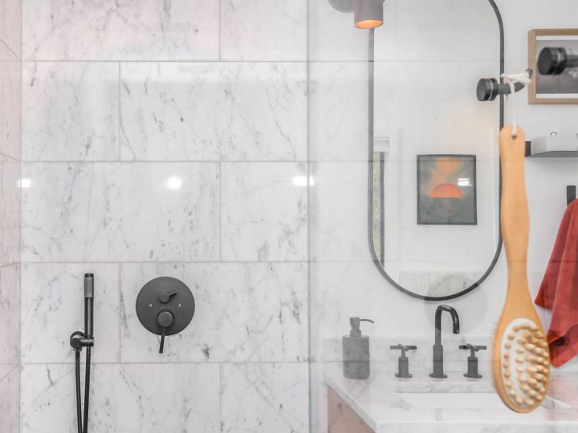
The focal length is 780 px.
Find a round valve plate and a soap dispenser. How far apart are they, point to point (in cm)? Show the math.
Round valve plate: at (164, 301), depth: about 235.6 cm
Soap dispenser: at (356, 351), depth: about 198.0 cm
Offset across the image: about 50.0 cm
Depth offset = 235.6 - 198.0 = 37.6 cm
Straight-line distance = sqrt(offset across the image^2 + depth offset^2) = sqrt(50.0^2 + 37.6^2) = 62.6 cm
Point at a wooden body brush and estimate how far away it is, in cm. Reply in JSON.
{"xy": [519, 309], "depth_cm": 120.6}
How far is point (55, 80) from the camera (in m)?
2.447
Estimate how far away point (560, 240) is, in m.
1.160
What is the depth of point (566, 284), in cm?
114.9
